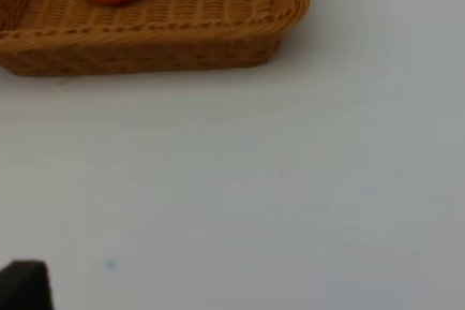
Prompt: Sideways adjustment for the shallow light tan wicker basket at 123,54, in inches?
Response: Left: 4.9 in

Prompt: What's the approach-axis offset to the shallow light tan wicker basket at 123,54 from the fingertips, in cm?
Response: Approx. 40.7 cm

